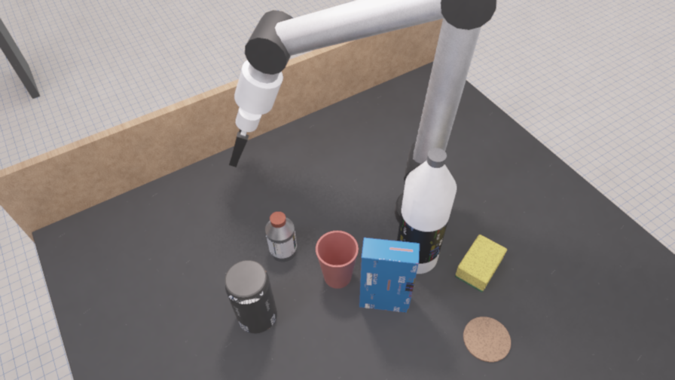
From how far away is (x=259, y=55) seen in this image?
843mm

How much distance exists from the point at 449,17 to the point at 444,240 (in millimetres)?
523

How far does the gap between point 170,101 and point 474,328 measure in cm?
224.4

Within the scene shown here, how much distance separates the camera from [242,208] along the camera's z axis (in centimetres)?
114.7

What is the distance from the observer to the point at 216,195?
117.1 centimetres

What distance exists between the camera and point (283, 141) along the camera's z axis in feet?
4.182

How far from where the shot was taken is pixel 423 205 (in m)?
0.861

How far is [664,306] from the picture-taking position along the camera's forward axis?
988mm

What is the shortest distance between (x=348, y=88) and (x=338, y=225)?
417 millimetres

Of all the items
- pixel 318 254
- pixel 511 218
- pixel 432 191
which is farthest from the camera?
pixel 511 218

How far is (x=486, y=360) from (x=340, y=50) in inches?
30.19

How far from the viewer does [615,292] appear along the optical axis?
1.008 meters

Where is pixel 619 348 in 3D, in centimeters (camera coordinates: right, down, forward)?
(51.9, 29.2, 93.7)

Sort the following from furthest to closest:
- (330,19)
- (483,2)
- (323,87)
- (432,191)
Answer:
(323,87) > (432,191) > (330,19) > (483,2)

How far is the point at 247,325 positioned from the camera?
36.70 inches

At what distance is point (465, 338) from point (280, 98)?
0.690 metres

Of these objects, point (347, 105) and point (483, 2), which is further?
point (347, 105)

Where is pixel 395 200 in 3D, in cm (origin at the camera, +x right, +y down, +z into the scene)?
(13.2, 2.5, 115.5)

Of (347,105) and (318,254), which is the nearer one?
(318,254)

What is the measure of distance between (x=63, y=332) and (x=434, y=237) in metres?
0.724

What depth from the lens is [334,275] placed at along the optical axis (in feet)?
3.166

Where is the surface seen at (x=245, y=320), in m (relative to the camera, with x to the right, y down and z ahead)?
(-0.164, 0.233, 0.914)

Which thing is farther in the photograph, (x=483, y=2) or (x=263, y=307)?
(x=263, y=307)
